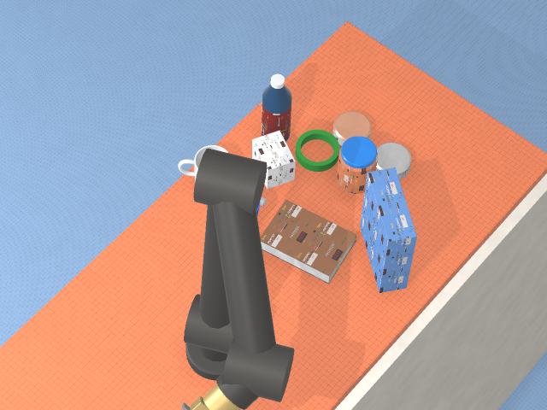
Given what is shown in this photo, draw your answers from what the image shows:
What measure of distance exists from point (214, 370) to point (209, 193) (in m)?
0.498

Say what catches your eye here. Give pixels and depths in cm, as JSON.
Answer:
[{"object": "jar", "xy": [355, 163], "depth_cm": 305.1}, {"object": "book", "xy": [307, 241], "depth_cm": 304.1}]

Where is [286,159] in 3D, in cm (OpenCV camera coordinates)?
(2.9, -9.9, 309.8)

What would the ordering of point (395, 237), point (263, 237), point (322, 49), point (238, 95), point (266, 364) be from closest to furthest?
point (266, 364), point (395, 237), point (263, 237), point (322, 49), point (238, 95)

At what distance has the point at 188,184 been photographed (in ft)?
10.333

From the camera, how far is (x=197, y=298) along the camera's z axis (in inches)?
110.79

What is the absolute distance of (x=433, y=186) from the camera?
3.160 m

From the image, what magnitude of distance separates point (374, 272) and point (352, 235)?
0.095 meters

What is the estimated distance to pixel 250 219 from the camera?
254.0 centimetres

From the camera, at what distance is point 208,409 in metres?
2.571

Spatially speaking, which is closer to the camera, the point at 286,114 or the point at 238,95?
the point at 286,114

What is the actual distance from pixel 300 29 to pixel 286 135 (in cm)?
118.0

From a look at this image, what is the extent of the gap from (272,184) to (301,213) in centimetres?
10.9

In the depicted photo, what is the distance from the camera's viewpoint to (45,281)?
3842 mm

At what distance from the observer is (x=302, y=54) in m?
4.265

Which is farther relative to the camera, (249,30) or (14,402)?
(249,30)

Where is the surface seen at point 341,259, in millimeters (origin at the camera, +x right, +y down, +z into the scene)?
(144, 115, 3036)

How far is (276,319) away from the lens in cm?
297.9
